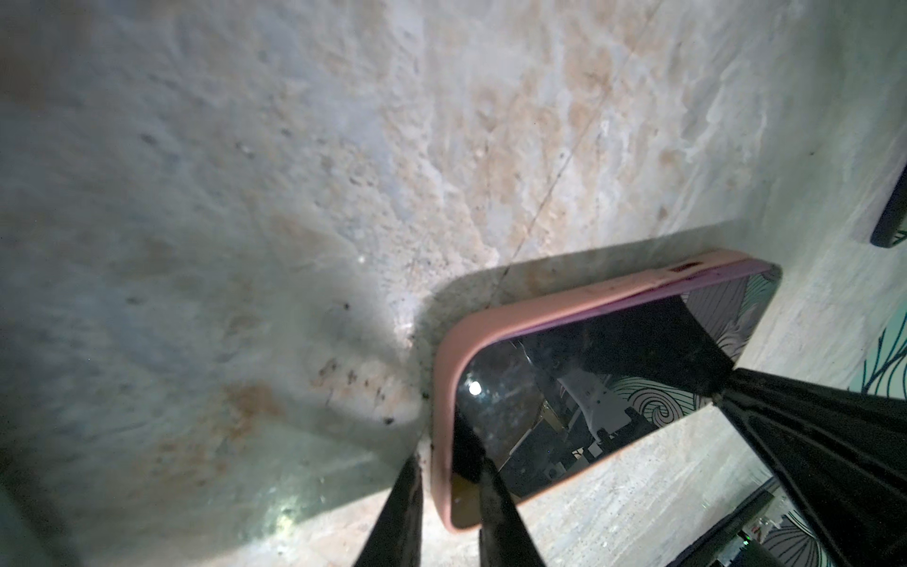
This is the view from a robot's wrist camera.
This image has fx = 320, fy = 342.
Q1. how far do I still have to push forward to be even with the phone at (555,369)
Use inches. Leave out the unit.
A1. 0.4

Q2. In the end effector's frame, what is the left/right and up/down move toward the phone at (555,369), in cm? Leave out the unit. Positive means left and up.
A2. -3.2, 2.8

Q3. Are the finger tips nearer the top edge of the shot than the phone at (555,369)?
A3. no

